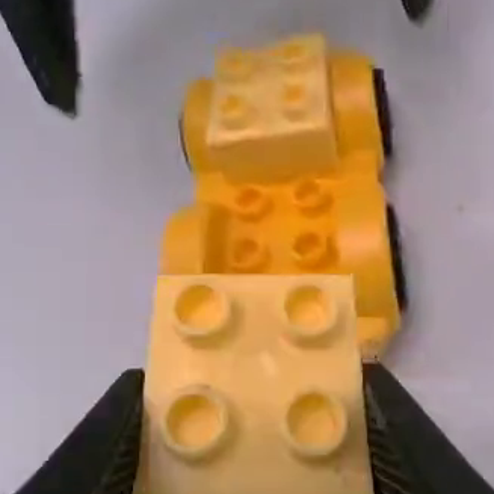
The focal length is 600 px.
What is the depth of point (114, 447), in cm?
6.8
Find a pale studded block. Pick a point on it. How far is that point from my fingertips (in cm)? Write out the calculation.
Where the fingertips would meet: at (260, 401), depth ≈ 9.5 cm
Pale studded block: at (272, 130), depth ≈ 15.0 cm
Forward = object depth - fingertip depth = 15.0 - 9.5 = 5.5 cm
Right of the fingertips ≈ 0.4 cm
Down from the fingertips ≈ -4.8 cm
Distance = √(forward² + right² + down²) = √(5.5² + 0.4² + (-4.8)²) = 7.3 cm
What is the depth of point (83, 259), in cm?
19.3
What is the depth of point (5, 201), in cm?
21.8
